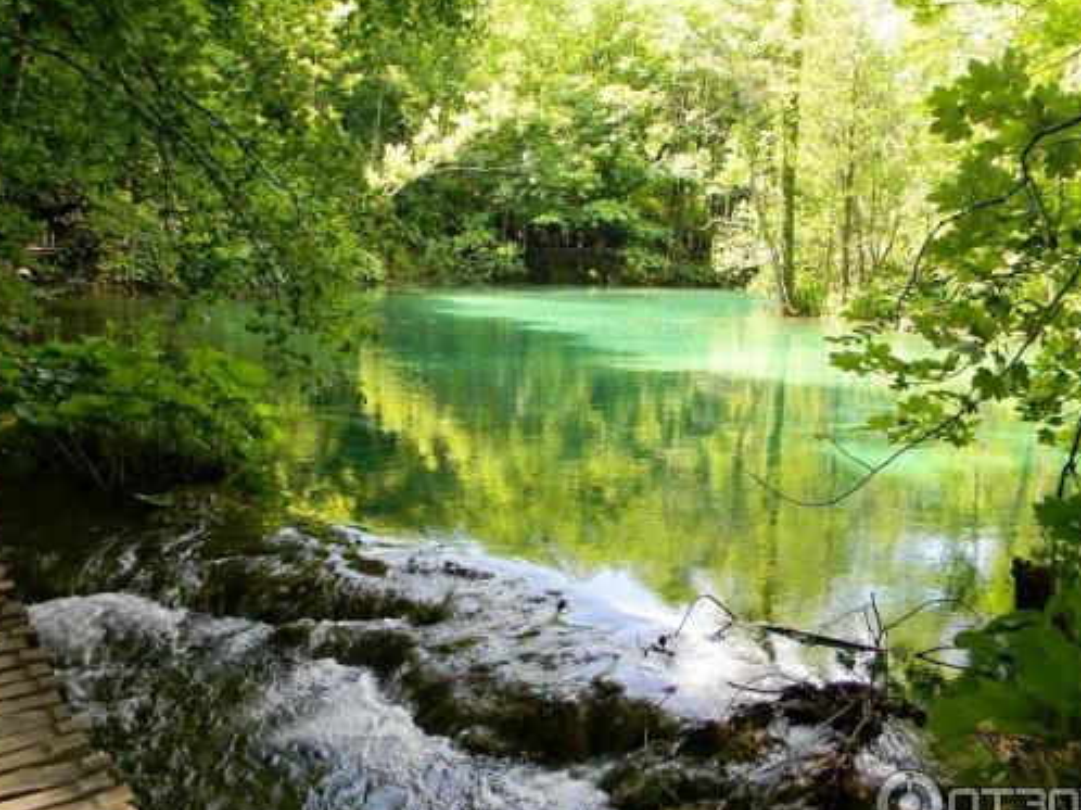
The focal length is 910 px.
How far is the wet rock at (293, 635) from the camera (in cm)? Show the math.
Edges: (270, 640), (316, 629)
Physical span ≈ 26.0 cm
Span in pixels = sqrt((316 - 270)^2 + (640 - 629)^2) = 47 px
Distance = focal length * physical span / span in pixels = 910 * 26.0 / 47 = 503.4 cm
